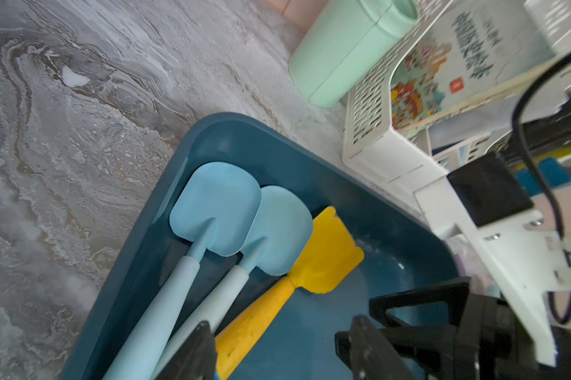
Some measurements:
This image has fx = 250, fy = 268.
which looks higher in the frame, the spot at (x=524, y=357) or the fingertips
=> The fingertips are higher in the frame.
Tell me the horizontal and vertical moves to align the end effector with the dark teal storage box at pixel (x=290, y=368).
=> I'd say 0.7 centimetres right and 15.2 centimetres down.
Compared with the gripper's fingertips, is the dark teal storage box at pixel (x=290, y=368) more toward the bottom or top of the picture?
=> The dark teal storage box at pixel (x=290, y=368) is closer to the bottom edge than the gripper's fingertips.
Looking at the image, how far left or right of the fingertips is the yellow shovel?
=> Close to 5.1 centimetres right.
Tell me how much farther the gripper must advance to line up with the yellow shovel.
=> I'd say 14.6 centimetres.
